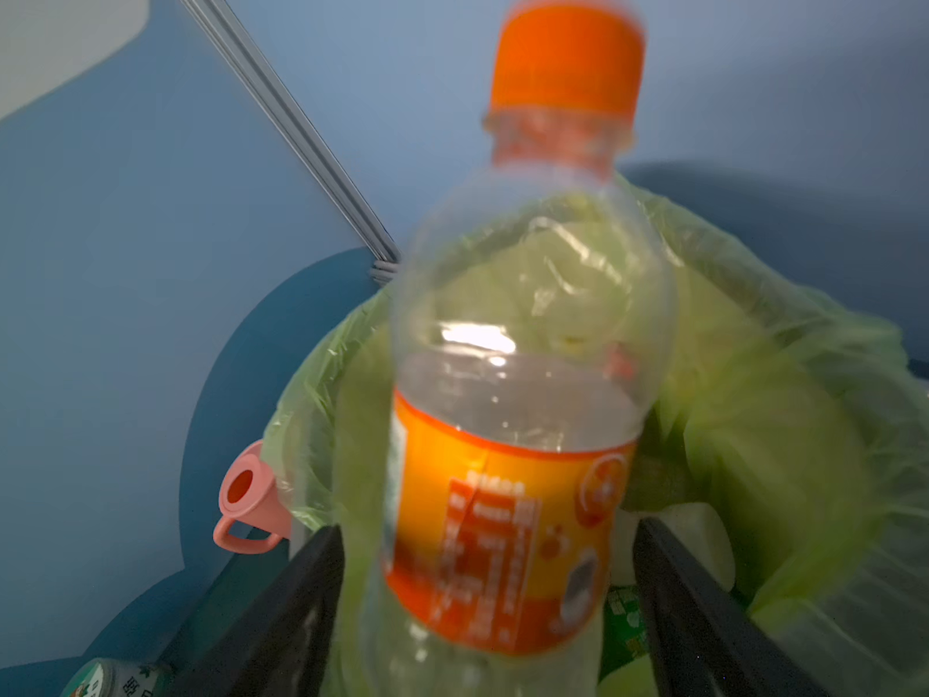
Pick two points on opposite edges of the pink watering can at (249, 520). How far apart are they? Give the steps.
Real size: about 12.3 cm
Edges: (229, 469), (262, 552)
Apparent size = sqrt((262 - 229)^2 + (552 - 469)^2) = 89 px
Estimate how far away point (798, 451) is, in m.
0.16
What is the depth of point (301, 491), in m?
0.20
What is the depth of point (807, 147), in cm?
25.0
